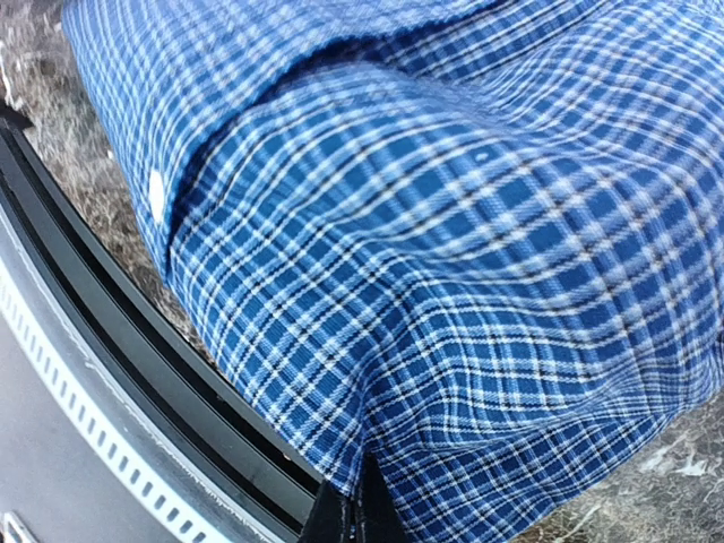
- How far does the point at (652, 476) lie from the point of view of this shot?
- 0.123 m.
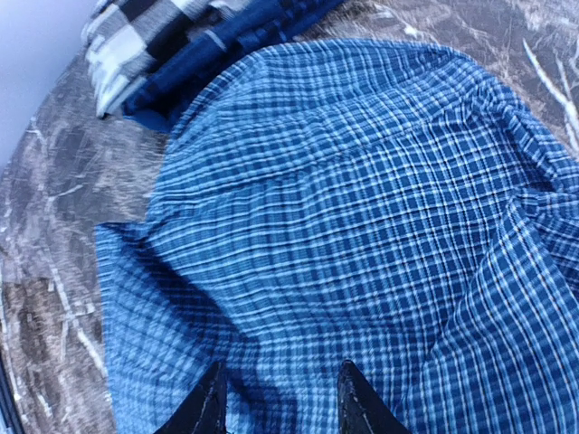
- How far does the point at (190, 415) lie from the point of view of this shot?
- 0.062 m.
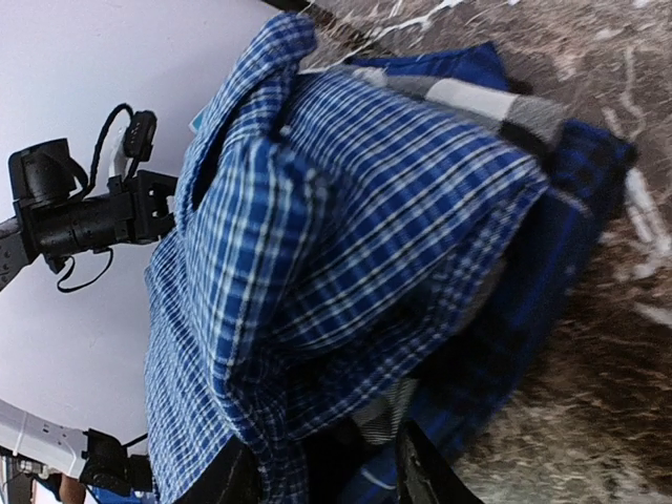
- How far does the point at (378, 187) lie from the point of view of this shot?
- 0.087 m.
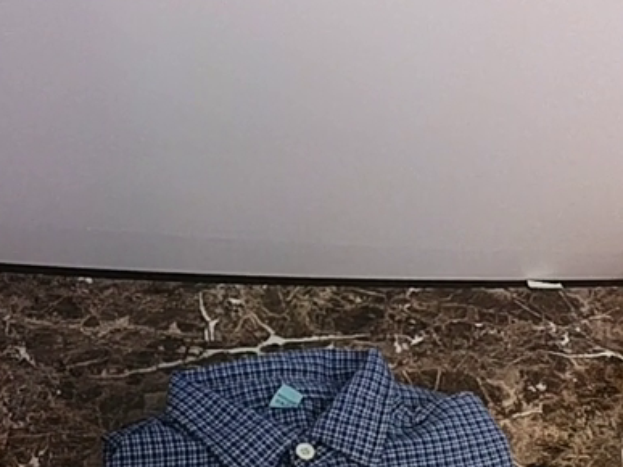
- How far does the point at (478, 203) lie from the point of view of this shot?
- 0.669 m.
